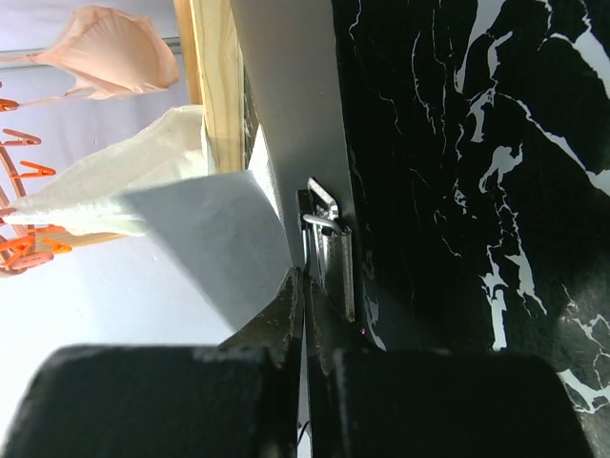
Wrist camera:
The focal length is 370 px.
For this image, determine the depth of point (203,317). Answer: 97.0 cm.
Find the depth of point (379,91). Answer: 18.4 cm.
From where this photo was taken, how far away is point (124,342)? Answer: 92.2 cm.
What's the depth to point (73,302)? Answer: 88.2 cm.
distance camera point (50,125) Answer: 83.5 cm.
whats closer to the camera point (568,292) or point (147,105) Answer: Point (568,292).
